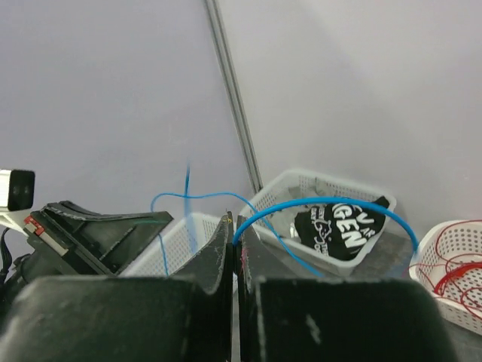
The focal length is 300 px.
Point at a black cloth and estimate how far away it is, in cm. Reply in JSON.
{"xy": [335, 229], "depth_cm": 67.9}
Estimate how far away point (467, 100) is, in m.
0.531
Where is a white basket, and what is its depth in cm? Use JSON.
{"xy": [303, 179], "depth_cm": 91.3}
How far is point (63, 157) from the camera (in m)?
0.619
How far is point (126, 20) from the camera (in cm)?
64.4
